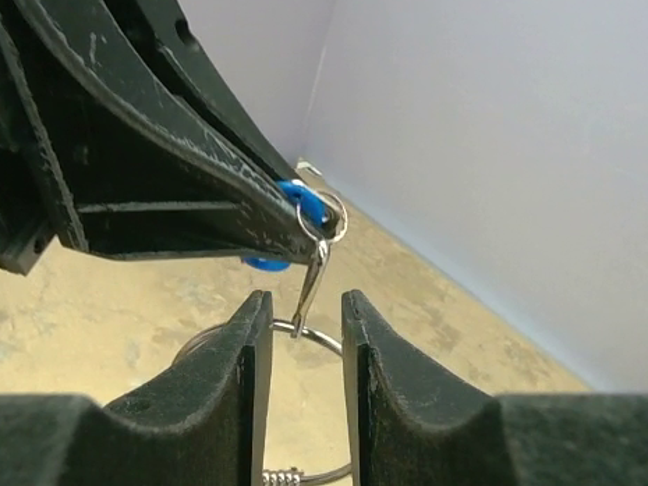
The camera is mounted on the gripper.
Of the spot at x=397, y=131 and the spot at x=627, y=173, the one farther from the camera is the spot at x=397, y=131.
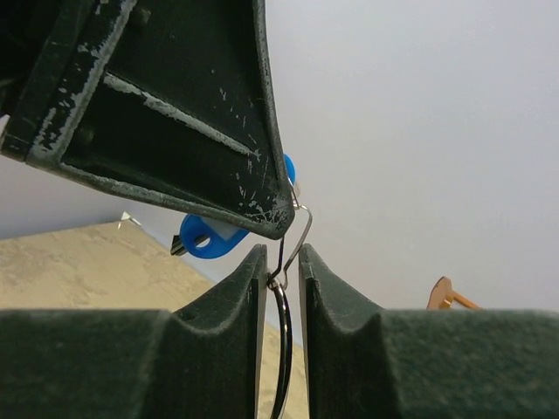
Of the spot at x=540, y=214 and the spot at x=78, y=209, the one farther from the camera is the spot at x=78, y=209.
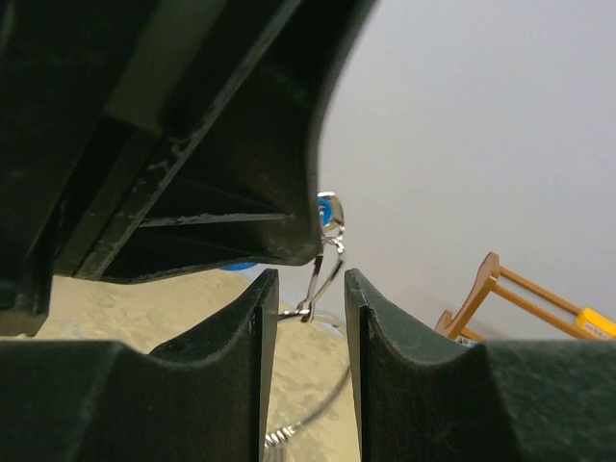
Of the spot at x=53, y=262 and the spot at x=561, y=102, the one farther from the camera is the spot at x=561, y=102.
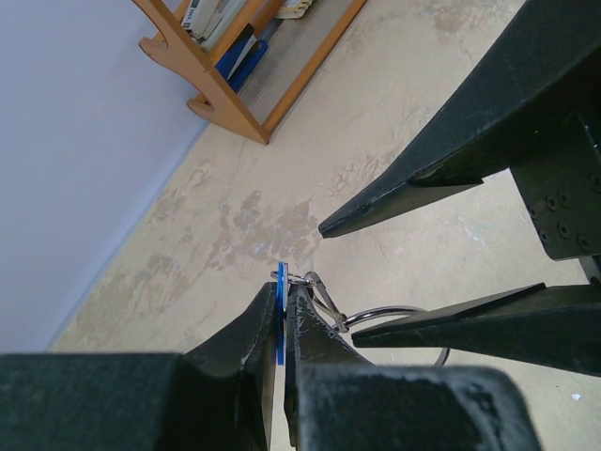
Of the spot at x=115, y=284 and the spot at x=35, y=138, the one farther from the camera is the spot at x=115, y=284.
